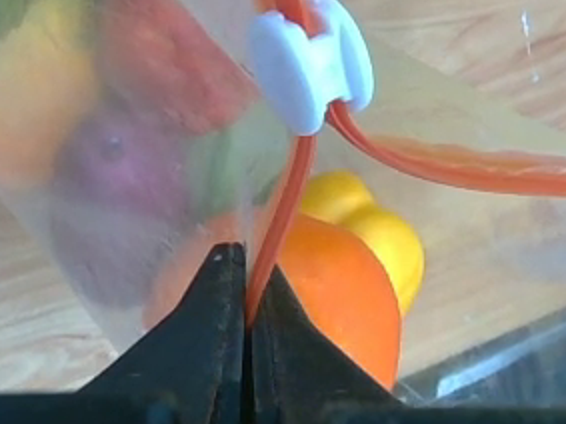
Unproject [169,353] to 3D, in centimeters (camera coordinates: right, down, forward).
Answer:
(-1.4, 1.7, 9.5)

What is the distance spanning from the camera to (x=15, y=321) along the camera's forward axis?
1.160ft

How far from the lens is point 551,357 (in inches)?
19.50

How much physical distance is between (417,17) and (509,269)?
0.16 m

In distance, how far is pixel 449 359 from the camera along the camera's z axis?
0.46m

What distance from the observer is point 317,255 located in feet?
0.74

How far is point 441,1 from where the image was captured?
42.4 cm

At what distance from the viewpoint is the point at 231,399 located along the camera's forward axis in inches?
3.20

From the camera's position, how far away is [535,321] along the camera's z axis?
0.49 m

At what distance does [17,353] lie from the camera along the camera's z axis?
14.03 inches

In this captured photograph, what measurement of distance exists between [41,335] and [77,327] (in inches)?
0.66

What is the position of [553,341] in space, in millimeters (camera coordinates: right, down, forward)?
(167, 79, 494)

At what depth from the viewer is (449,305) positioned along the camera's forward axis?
457 millimetres

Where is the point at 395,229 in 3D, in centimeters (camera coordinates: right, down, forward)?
(4.1, 0.6, 28.9)
